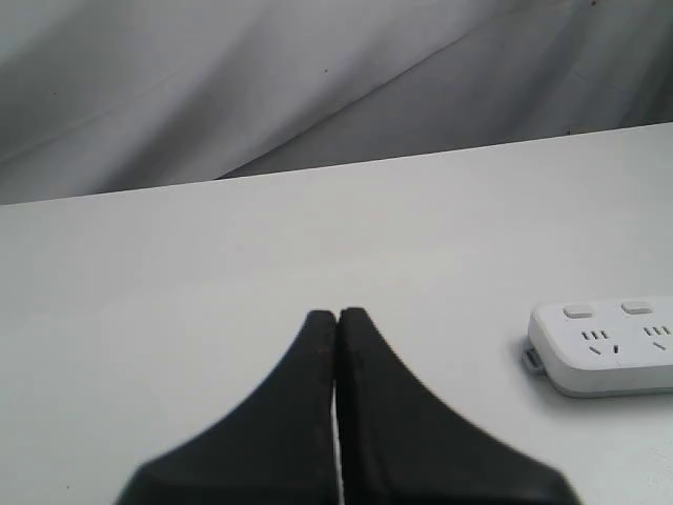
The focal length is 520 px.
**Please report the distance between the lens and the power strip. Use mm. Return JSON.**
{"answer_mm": 336}

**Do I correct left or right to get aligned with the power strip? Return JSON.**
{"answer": "right"}

